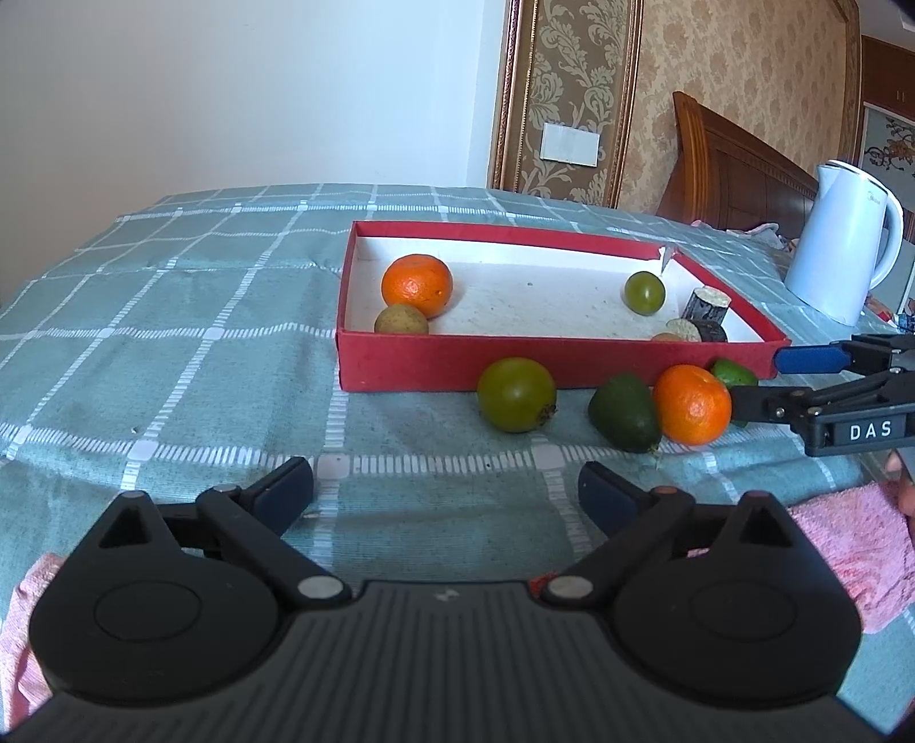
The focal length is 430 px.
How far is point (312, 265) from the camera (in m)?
0.34
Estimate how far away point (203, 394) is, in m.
0.19
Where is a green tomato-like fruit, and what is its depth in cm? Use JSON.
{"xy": [516, 393], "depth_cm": 17.6}
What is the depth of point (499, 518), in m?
0.15
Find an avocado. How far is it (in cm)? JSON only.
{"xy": [621, 408], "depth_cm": 17.9}
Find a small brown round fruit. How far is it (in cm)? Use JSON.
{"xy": [398, 318], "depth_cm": 21.6}
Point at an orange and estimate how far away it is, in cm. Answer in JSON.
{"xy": [693, 403], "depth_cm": 17.7}
